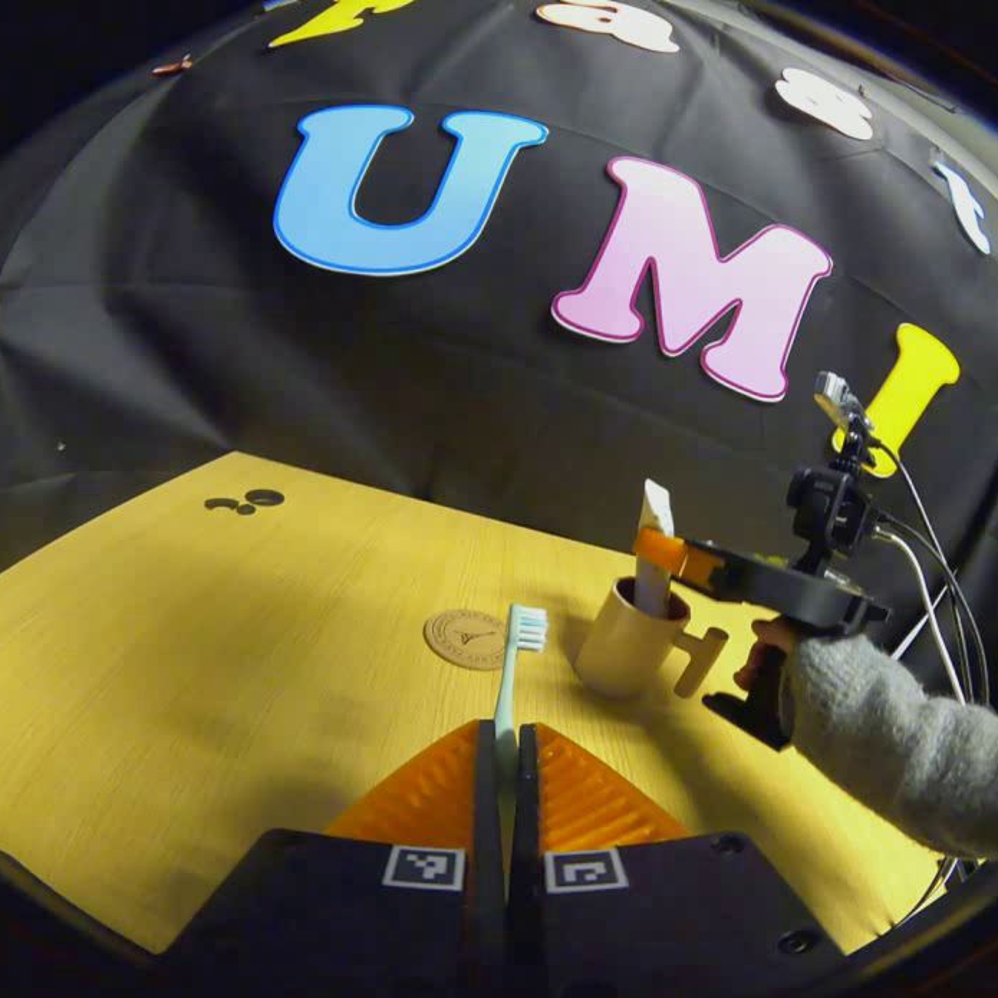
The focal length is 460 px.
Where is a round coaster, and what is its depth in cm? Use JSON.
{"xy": [465, 633], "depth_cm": 41.4}
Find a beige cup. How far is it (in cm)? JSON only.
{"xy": [625, 648], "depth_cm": 36.5}
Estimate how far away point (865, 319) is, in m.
0.47
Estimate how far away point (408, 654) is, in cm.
36.8
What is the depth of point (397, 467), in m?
0.64
